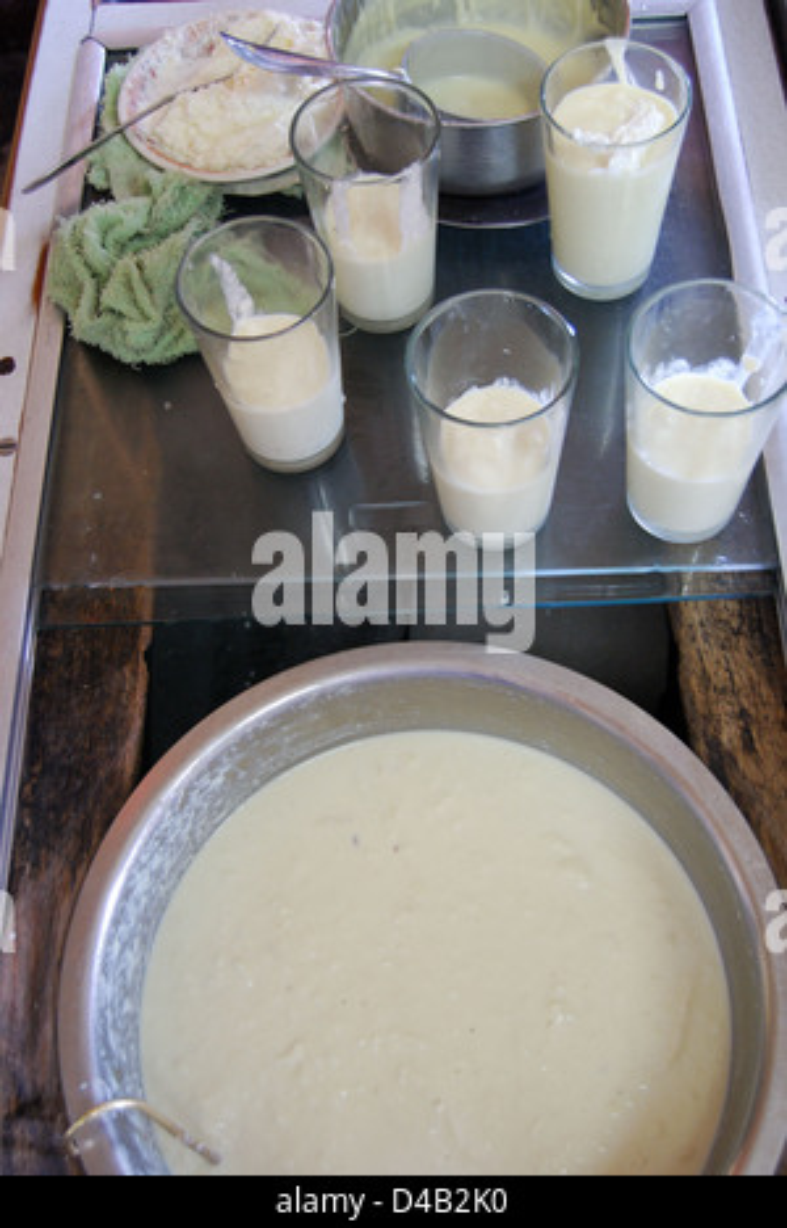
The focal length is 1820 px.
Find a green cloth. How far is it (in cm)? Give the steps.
Location: (129, 253)
Endpoints: (124, 69), (124, 360)
Apparent size = 360 - 69 = 291 px
Physical size ≈ 16.0 cm
Depth = focal length · physical size / apparent size = 1820 · 16.0 / 291 = 100.1 cm
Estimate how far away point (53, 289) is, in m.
1.016
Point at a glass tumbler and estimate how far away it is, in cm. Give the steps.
Location: (268, 337)
Endpoints: (237, 221), (302, 470)
Apparent size = √((302 - 237)² + (470 - 221)²) = 257 px
Physical size ≈ 13.3 cm
Depth = focal length · physical size / apparent size = 1820 · 13.3 / 257 = 94.2 cm
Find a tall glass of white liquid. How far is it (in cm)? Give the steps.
Location: (612, 161)
Endpoints: (599, 297), (623, 40)
Apparent size = √((623 - 599)² + (297 - 40)²) = 258 px
Physical size ≈ 13.5 cm
Depth = focal length · physical size / apparent size = 1820 · 13.5 / 258 = 95.2 cm
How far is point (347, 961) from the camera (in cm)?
87.3
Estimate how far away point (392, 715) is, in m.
0.923
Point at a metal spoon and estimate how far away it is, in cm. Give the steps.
Location: (305, 64)
Endpoints: (224, 40), (405, 80)
Apparent size = √((405 - 224)² + (80 - 40)²) = 185 px
Physical size ≈ 10.2 cm
Depth = focal length · physical size / apparent size = 1820 · 10.2 / 185 = 100.3 cm
